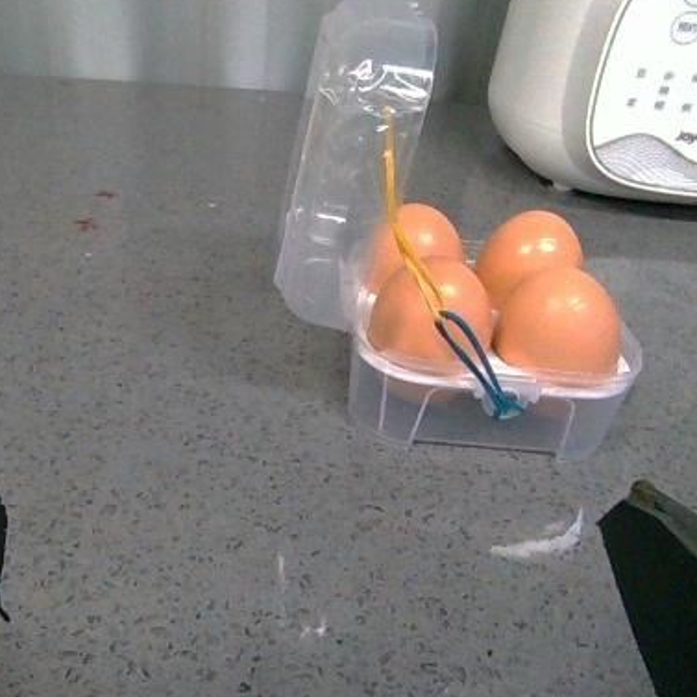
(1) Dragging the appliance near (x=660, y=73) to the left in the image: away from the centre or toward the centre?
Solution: Toward the centre
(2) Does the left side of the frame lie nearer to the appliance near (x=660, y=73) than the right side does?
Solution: No
